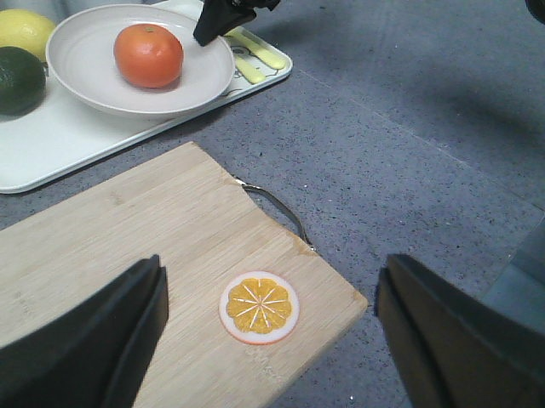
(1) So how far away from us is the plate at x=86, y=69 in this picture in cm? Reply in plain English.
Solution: Judging by eye, the plate at x=86, y=69 is 49 cm from the camera.
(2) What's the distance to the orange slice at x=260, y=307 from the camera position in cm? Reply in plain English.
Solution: From the lens, the orange slice at x=260, y=307 is about 31 cm away.
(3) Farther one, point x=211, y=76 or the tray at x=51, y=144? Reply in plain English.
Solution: Comparing how far point x=211, y=76 and the tray at x=51, y=144 are from the camera, the farther is point x=211, y=76.
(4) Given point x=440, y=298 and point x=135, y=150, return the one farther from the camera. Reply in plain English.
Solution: Of point x=440, y=298 and point x=135, y=150, the more remote from the camera is point x=135, y=150.
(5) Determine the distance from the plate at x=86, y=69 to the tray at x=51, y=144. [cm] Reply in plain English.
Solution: Measured point to point, the plate at x=86, y=69 and the tray at x=51, y=144 are 11 cm apart.
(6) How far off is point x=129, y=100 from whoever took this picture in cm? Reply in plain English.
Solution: Point x=129, y=100 is at a depth of 48 cm.
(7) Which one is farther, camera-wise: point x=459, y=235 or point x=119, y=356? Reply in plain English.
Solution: Out of point x=459, y=235 and point x=119, y=356, the one further from the camera is point x=459, y=235.
